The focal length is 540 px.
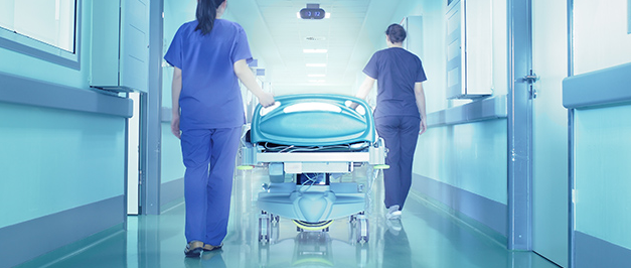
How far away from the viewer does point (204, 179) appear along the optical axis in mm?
3135

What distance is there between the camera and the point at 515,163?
3.35m

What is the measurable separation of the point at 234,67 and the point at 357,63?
47.2 ft

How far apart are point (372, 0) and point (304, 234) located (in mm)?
5909

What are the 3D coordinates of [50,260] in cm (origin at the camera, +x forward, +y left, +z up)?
(289, 141, -67)

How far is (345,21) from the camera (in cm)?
1093

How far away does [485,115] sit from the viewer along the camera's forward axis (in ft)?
12.8

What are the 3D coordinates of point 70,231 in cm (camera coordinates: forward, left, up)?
(313, 142, -56)

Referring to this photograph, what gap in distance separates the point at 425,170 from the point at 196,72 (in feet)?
14.4

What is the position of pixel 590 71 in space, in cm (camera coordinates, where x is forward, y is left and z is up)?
(245, -123, 28)

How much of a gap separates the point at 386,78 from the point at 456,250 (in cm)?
157

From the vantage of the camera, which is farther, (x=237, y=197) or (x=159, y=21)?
(x=237, y=197)

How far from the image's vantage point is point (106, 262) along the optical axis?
2.96 metres

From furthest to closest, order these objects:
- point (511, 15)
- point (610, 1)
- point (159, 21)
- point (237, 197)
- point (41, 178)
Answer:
point (237, 197) > point (159, 21) > point (511, 15) > point (41, 178) > point (610, 1)

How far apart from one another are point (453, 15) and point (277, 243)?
2262mm

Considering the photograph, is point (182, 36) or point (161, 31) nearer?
point (182, 36)

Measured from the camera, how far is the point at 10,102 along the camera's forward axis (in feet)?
7.90

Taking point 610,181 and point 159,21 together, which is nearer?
point 610,181

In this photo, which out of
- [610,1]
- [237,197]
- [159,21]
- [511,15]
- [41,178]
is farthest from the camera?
[237,197]

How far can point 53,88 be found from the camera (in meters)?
2.80

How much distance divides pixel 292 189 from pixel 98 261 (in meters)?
1.25

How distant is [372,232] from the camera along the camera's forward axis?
3997 millimetres

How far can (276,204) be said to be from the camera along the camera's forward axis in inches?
132
